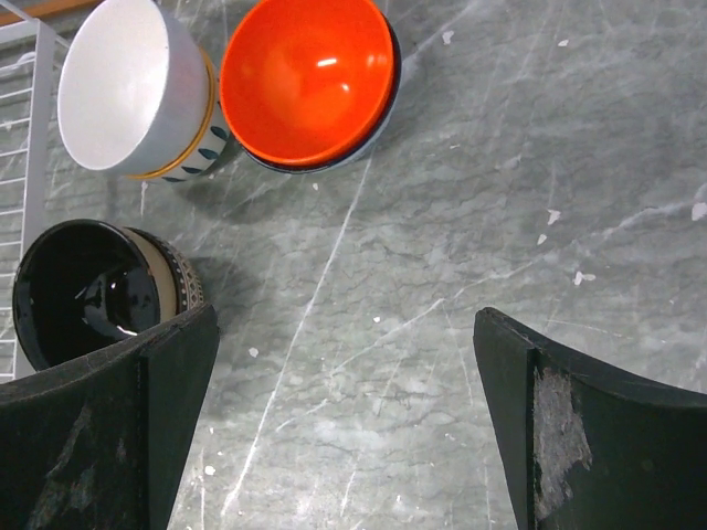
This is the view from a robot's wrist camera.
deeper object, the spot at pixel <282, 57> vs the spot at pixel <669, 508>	The spot at pixel <282, 57>
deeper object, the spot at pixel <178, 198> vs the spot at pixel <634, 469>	The spot at pixel <178, 198>
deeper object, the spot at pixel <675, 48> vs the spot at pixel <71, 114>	The spot at pixel <71, 114>
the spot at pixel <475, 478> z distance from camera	10.5 in
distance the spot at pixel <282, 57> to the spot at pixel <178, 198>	5.9 in
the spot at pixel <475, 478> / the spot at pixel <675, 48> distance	11.4 in
